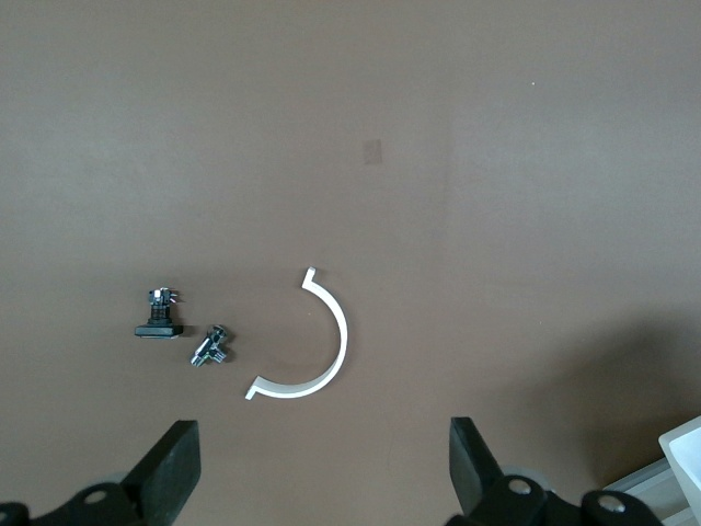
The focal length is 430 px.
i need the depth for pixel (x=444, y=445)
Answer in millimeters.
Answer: roughly 589 mm
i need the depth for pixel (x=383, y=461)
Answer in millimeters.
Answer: roughly 593 mm
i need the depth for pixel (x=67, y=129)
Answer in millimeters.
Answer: roughly 533 mm
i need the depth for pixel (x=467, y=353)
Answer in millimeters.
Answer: roughly 570 mm
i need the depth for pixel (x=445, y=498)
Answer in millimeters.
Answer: roughly 599 mm
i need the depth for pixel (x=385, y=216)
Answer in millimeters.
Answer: roughly 545 mm
